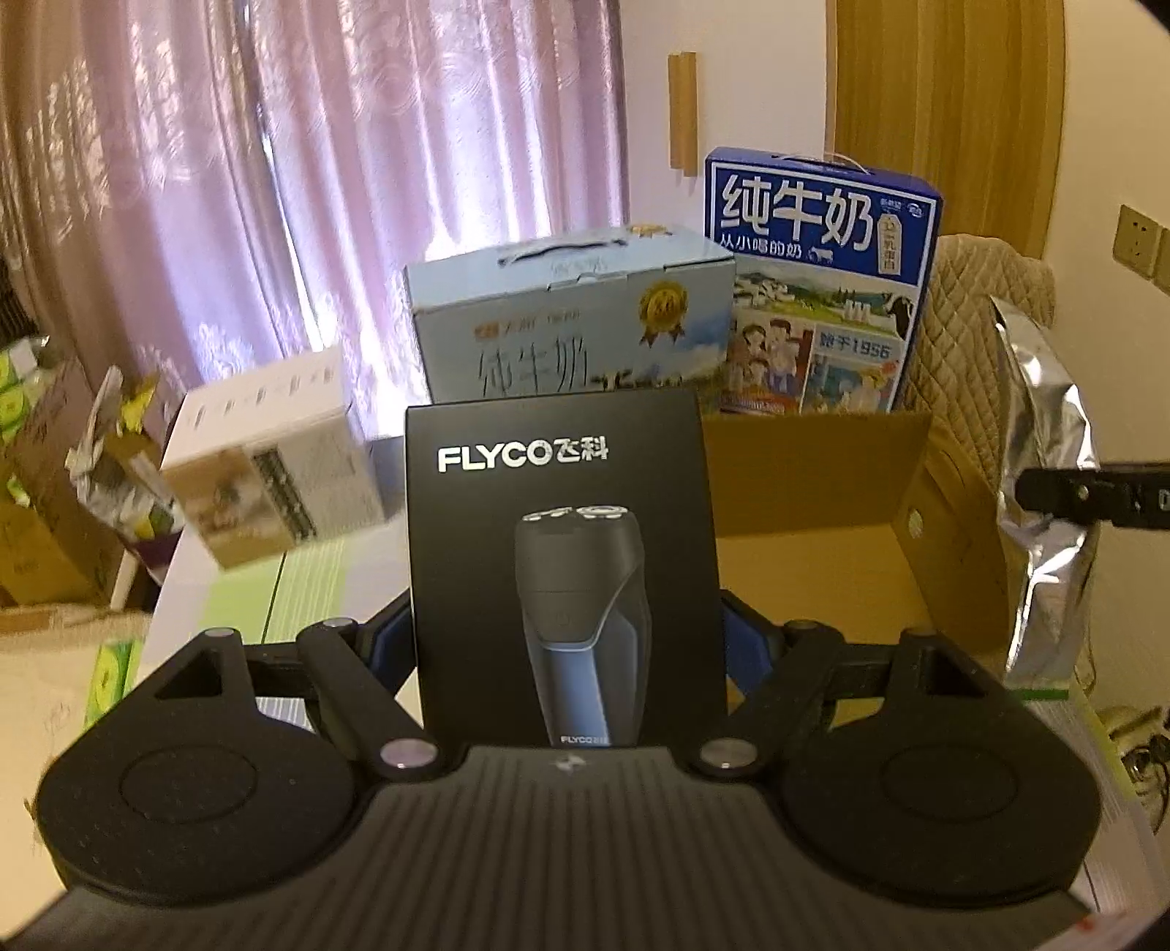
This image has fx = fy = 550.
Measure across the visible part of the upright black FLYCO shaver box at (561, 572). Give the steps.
True span ~ 7.4 cm
Edges: (411, 583), (716, 562)
Span in pixels = sqrt((716 - 411)**2 + (583 - 562)**2) = 306 px
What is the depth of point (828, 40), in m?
0.400
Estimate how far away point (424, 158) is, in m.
1.122
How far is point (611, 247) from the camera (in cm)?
45.1
